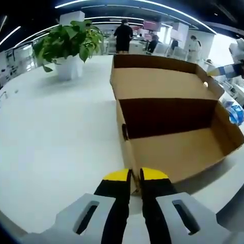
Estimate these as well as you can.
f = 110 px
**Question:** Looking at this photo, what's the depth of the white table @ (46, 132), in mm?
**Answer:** 243 millimetres.

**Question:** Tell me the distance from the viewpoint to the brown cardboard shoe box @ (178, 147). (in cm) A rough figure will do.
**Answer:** 21 centimetres.

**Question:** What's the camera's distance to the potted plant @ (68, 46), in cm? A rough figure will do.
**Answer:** 31 centimetres.

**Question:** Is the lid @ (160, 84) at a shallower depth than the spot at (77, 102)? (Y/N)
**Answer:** Y.

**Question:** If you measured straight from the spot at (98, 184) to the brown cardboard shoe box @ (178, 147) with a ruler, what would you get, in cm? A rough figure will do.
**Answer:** 18 centimetres.

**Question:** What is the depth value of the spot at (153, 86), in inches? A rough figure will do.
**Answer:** 9 inches.

